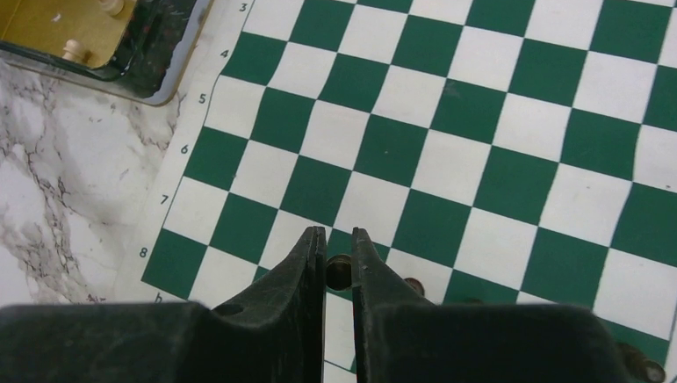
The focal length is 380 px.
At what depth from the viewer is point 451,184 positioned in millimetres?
221

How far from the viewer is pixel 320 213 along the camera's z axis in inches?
9.28

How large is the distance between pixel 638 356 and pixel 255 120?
0.819ft

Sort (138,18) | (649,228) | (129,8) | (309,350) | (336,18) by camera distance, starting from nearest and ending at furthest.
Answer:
1. (309,350)
2. (649,228)
3. (138,18)
4. (336,18)
5. (129,8)

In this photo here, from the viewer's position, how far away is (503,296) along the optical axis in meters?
0.205

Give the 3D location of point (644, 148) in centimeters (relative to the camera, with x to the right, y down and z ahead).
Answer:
(16.9, -2.3, 20.1)

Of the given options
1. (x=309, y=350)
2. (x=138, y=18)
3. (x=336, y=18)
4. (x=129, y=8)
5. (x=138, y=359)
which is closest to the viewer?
(x=138, y=359)

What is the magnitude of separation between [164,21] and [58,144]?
0.428 ft

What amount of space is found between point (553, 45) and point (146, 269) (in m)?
0.294

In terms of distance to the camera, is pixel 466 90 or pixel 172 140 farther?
pixel 172 140

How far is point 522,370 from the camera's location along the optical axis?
3.0cm

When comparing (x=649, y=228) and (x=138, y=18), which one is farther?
(x=138, y=18)

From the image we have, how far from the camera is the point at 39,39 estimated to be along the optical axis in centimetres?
31.2

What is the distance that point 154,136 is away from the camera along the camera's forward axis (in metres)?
0.274

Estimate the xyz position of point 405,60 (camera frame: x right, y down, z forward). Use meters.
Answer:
(0.043, -0.084, 0.241)

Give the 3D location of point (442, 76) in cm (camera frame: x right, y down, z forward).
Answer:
(6.5, -7.1, 23.4)

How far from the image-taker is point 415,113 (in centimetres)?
23.3

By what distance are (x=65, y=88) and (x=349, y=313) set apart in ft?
1.086

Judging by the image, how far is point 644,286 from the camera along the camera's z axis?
191mm

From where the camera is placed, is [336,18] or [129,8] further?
[129,8]

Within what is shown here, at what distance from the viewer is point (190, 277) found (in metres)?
0.248

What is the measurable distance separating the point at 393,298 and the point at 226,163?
0.200 meters

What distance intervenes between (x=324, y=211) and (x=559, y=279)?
0.450ft
